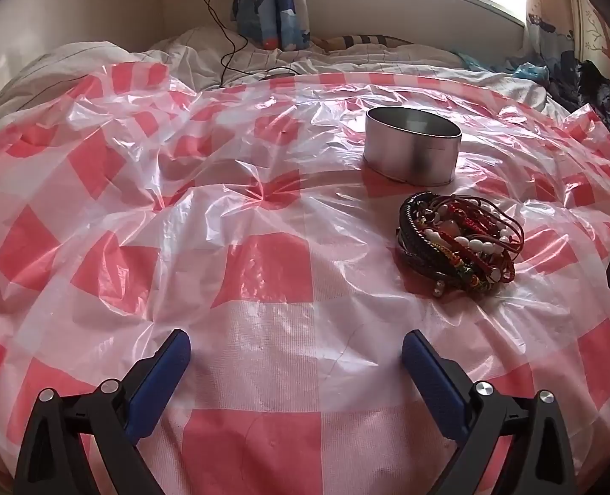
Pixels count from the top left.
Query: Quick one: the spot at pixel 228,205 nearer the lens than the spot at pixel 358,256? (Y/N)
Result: N
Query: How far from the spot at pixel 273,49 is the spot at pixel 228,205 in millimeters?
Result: 823
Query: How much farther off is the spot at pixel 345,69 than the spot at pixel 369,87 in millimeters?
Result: 201
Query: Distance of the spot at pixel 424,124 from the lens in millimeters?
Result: 248
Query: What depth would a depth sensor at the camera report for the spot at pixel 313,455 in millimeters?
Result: 72
